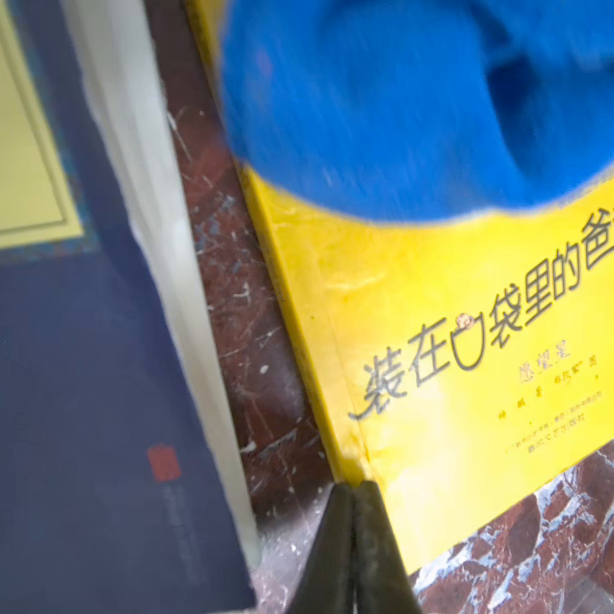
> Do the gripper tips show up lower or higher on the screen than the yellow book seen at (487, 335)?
Lower.
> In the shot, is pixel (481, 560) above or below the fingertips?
Below.
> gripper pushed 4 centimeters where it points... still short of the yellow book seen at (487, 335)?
No.
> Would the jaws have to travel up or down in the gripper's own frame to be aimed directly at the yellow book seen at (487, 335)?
Up.
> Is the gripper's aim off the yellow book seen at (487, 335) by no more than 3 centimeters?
No.
